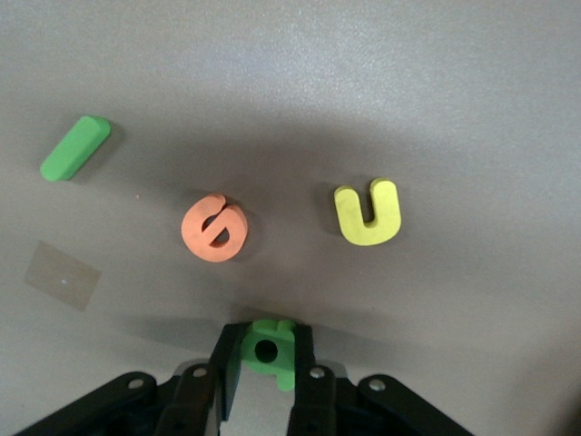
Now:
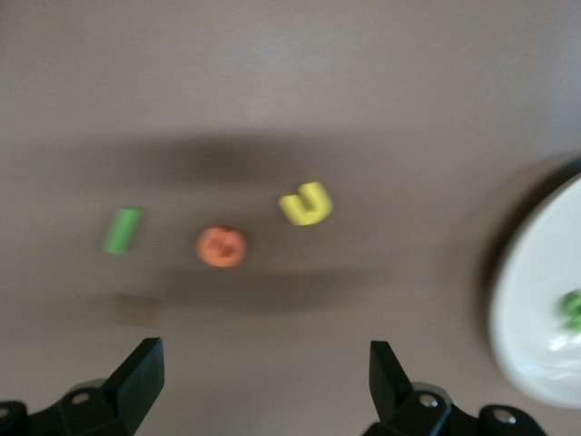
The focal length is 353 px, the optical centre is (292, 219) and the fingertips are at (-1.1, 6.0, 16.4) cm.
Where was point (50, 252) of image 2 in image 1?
out of view
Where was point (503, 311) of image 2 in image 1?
out of view
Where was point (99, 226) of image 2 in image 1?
[49, 134]
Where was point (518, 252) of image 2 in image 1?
out of view
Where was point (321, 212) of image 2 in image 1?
[383, 232]
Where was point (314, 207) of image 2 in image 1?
[375, 221]
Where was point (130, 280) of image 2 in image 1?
[64, 227]
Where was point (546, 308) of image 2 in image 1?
out of view
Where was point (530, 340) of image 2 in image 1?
out of view
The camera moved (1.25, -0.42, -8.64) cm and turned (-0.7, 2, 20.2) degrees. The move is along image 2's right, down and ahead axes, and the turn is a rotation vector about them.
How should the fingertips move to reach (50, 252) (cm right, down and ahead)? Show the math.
Same point in image 1: out of view, so can't triangulate
Estimated depth ≈ 22.2 cm
Right of the camera ≈ -15.5 cm
Down from the camera ≈ 2.1 cm
Offset = (right, down, depth) - fingertips = (-15.5, 2.1, 22.2) - (-1.1, 6.0, 16.4) = (-14.4, -3.9, 5.8) cm
Between the fingers? no
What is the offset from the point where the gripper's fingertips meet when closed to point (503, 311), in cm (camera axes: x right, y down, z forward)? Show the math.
Same point in image 1: out of view, so can't triangulate
Estimated depth ≈ 23.8 cm
Right of the camera ≈ 14.4 cm
Down from the camera ≈ 6.3 cm
Offset = (right, down, depth) - fingertips = (14.4, 6.3, 23.8) - (-1.1, 6.0, 16.4) = (15.5, 0.3, 7.4) cm
Between the fingers? no
